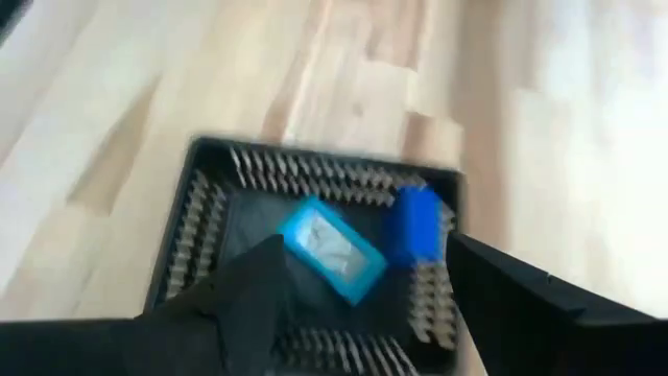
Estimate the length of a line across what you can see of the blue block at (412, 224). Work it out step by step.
Physical size ≈ 3.7 cm
Edges: (411, 187), (414, 262)
Size in the image = √((414 - 411)² + (262 - 187)²) = 75 px
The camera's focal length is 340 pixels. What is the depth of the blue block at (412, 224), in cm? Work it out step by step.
Distance = focal length · physical size / size in the image = 340 · 3.7 / 75 = 16.8 cm
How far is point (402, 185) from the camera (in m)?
0.191
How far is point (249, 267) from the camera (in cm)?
7.9
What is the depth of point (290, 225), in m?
0.205
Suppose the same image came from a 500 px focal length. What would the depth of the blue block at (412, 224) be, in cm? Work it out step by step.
Distance = focal length · physical size / size in the image = 500 · 3.7 / 75 = 24.7 cm
